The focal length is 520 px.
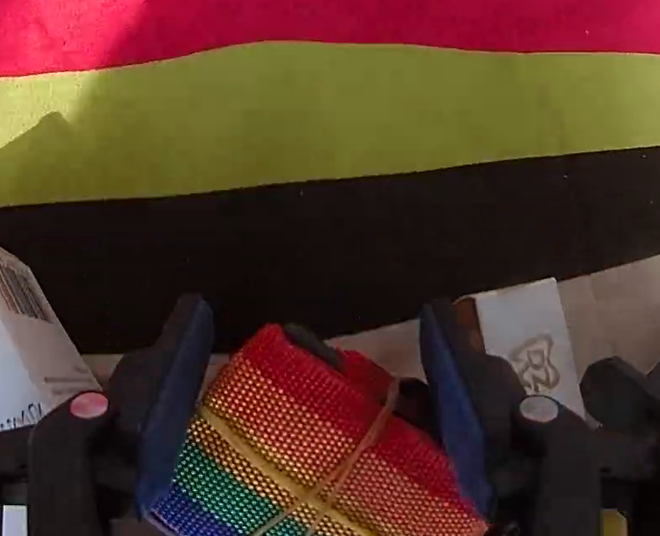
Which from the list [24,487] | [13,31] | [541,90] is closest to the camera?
[24,487]

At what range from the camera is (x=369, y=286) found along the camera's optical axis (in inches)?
5.83

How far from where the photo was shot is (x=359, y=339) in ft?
0.471

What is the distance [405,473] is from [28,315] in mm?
97

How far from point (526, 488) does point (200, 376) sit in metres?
0.070

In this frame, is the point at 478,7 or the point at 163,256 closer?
the point at 163,256

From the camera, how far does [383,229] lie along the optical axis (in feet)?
0.503

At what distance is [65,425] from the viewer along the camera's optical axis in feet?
0.244

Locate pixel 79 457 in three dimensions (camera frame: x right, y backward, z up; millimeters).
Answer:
(-37, -68, -30)

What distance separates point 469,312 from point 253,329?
0.063m

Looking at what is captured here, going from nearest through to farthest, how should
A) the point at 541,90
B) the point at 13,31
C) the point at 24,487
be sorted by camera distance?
the point at 24,487 → the point at 13,31 → the point at 541,90

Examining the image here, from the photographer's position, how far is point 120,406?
0.083 metres

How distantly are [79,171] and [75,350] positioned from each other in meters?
0.053

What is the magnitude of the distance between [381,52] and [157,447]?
14.3 cm

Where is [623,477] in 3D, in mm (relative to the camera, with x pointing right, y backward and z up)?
(47, -69, -36)

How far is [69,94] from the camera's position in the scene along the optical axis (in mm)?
143

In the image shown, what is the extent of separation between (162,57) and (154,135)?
0.093ft

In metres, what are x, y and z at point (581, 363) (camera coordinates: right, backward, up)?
(0.081, -0.153, -0.034)

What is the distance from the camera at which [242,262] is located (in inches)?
5.65

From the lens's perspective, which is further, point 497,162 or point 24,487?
point 497,162

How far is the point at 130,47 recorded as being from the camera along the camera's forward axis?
149 mm

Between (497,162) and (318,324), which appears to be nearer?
(318,324)

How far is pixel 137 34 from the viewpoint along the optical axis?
0.149 m
